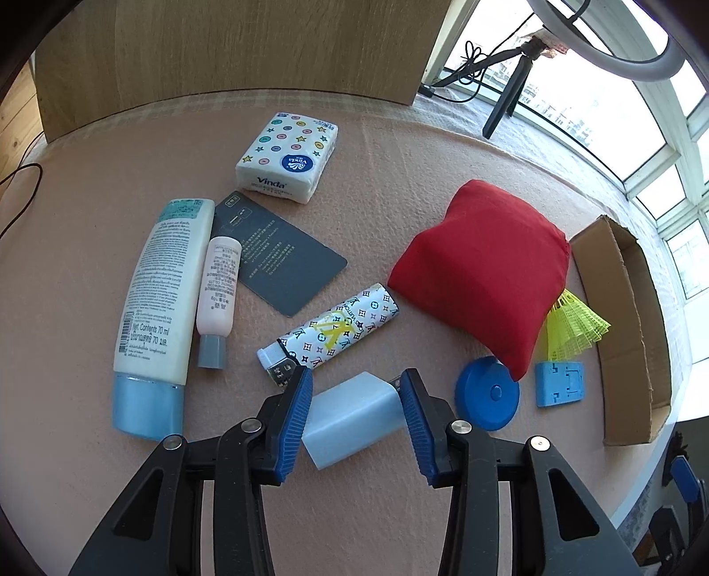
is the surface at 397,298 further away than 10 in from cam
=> No.
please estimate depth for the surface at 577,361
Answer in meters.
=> ~0.197 m.
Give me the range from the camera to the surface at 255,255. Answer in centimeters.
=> ~16.7 cm.
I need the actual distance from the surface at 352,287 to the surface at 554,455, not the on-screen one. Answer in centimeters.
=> ~14.5 cm.
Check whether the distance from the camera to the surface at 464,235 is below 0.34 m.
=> Yes.
